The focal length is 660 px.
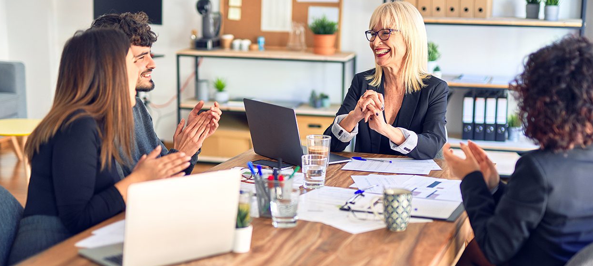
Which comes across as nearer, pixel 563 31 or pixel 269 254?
pixel 269 254

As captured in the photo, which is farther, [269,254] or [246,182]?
[246,182]

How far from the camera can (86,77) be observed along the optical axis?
164cm

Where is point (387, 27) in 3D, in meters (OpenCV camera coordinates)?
(0.36, -0.42, 2.62)

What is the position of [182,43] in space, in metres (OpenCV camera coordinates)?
(-0.87, -0.69, 5.11)

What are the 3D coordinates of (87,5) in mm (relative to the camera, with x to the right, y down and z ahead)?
(-1641, -997, 5248)

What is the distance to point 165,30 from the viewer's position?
5.12m

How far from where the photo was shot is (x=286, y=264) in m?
1.34

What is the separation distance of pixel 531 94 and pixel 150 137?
1331mm

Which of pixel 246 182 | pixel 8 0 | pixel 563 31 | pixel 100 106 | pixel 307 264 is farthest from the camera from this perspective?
pixel 8 0

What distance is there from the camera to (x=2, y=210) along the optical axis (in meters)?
1.64

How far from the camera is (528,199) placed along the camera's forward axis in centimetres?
139

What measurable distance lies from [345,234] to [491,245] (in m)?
0.32

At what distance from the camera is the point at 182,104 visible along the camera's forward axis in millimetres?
4769

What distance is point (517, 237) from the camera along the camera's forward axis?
1.41 m

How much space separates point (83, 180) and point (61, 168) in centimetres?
6

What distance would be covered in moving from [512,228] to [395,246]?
9.9 inches

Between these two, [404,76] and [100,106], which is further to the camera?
[404,76]

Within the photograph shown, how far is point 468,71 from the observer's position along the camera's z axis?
182 inches

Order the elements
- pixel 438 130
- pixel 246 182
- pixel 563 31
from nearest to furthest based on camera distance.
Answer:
pixel 246 182, pixel 438 130, pixel 563 31

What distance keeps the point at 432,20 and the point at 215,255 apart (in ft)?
10.3

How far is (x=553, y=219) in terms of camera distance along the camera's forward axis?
1.40m

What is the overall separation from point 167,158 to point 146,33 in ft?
2.46
